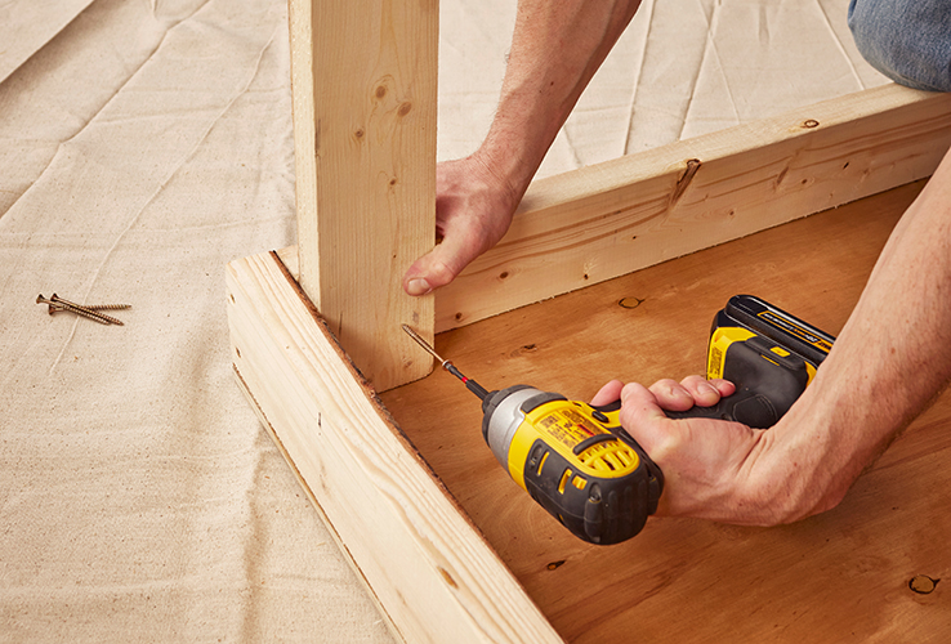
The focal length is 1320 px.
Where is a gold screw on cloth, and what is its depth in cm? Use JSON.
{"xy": [83, 309], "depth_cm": 92.5}
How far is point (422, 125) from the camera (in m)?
0.733
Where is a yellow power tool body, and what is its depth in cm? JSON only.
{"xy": [597, 438], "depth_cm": 66.6}
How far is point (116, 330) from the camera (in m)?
0.921
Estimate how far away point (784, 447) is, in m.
0.683
